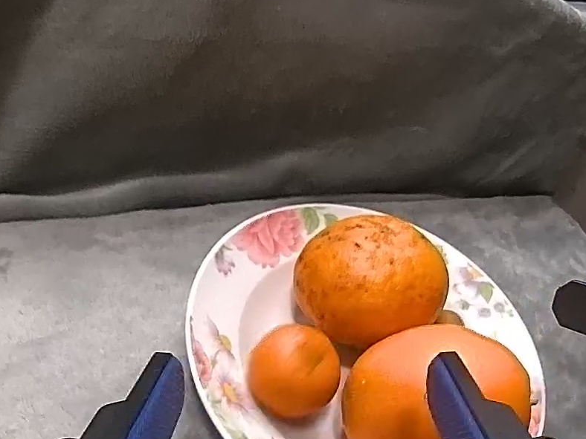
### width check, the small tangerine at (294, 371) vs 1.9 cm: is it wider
Yes

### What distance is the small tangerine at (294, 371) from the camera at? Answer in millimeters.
172 mm

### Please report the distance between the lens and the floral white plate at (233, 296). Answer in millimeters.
207 mm

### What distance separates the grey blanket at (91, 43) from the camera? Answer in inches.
7.4 in

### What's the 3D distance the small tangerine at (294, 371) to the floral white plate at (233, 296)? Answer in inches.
2.0 in

